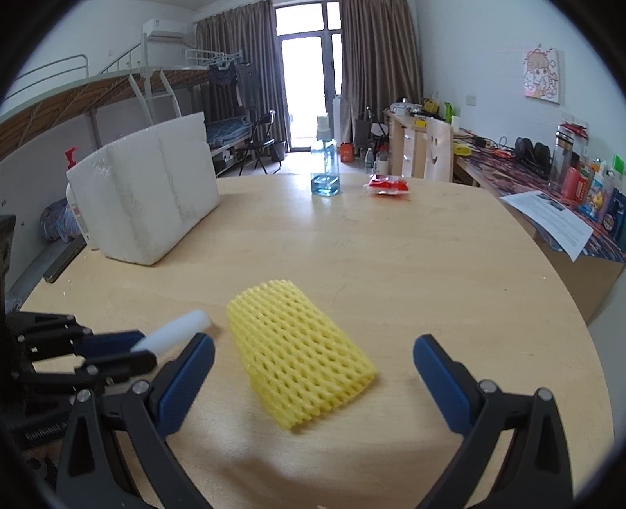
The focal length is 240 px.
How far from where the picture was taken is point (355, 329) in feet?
0.59

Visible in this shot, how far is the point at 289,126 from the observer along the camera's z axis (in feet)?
10.60

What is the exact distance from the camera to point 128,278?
242 mm

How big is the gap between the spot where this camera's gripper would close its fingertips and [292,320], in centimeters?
3.3

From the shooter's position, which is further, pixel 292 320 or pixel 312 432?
pixel 292 320

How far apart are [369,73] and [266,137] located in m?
1.68

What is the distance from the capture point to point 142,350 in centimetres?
12.1

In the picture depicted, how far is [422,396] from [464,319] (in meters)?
0.08

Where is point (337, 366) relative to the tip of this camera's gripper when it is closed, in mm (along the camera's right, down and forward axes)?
(13, 21, 1)

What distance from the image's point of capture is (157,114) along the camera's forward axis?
2.22 metres

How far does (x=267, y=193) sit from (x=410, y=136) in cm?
141.5

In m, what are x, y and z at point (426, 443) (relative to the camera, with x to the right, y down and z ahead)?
(0.069, 0.108, 0.105)

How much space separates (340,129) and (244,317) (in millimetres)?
3665

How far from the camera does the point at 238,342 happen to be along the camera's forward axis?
0.511 ft

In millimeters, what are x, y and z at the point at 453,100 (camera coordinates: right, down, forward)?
(1303, -1552, 1541)

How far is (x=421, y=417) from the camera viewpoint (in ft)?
0.39

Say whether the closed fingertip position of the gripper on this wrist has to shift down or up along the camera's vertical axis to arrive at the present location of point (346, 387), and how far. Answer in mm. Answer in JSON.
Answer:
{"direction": "down", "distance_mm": 31}

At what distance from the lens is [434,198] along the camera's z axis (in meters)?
0.35

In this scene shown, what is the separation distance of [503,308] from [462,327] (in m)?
0.06

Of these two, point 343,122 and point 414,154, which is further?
point 343,122

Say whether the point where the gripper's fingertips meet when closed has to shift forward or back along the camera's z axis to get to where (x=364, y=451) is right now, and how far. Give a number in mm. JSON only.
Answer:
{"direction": "back", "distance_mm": 21}

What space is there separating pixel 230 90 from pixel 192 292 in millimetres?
3962

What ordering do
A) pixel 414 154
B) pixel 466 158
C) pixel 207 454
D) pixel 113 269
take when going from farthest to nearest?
pixel 414 154, pixel 466 158, pixel 113 269, pixel 207 454

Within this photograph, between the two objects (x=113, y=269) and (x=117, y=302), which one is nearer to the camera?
(x=117, y=302)

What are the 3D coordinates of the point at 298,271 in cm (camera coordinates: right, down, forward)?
(-1.5, 0.5, 23.4)

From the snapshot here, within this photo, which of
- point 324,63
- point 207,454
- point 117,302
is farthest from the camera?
point 324,63

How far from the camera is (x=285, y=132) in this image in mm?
3232
